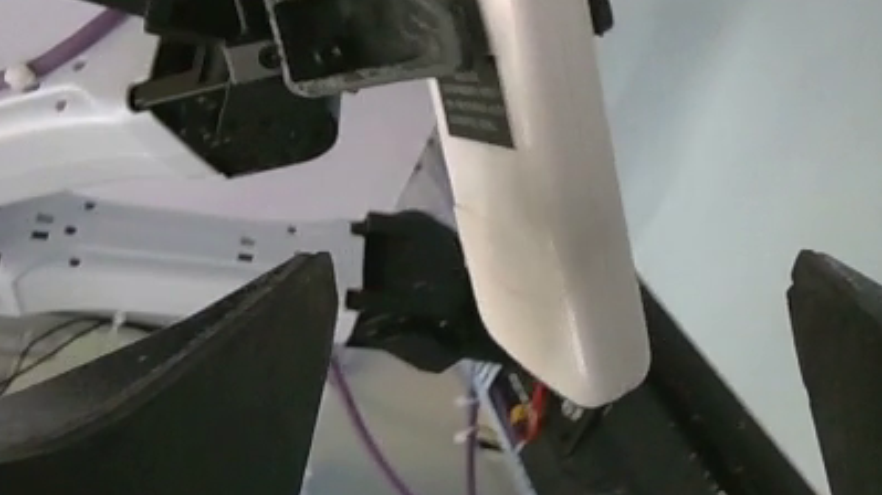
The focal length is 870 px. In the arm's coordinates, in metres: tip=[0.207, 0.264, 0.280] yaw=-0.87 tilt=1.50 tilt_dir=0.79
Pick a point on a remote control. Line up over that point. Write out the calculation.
Remote control: at (516, 51)
Going straight down, the gripper lands at: (572, 267)
Gap right in the picture ≈ 0.016 m (as if seen from straight overhead; perspective puts the point's pixel left of the landing spot)
Gap up in the picture ≈ 0.026 m
Picture right, in the arm's axes = (cos(yaw), sin(yaw)) = (cos(-0.87), sin(-0.87)) = (0.645, -0.764)
Picture up, in the arm's axes = (-sin(yaw), cos(yaw)) = (0.764, 0.645)
Move = gap right * picture right + gap up * picture up = 0.016 * (0.645, -0.764) + 0.026 * (0.764, 0.645) = (0.030, 0.005) m
New position = tip + move = (0.207, 0.264) + (0.030, 0.005) = (0.237, 0.269) m
Length of the move = sqrt(0.030^2 + 0.005^2) = 0.030 m
Lined up to begin with (within 0.02 m)? 0.030 >= 0.02, so no
